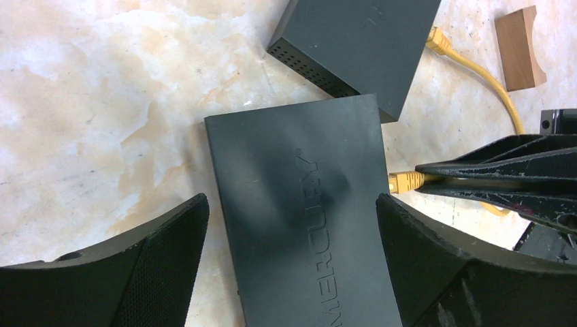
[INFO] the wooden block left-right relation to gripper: Right
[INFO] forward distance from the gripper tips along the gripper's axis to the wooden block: 17.1 cm
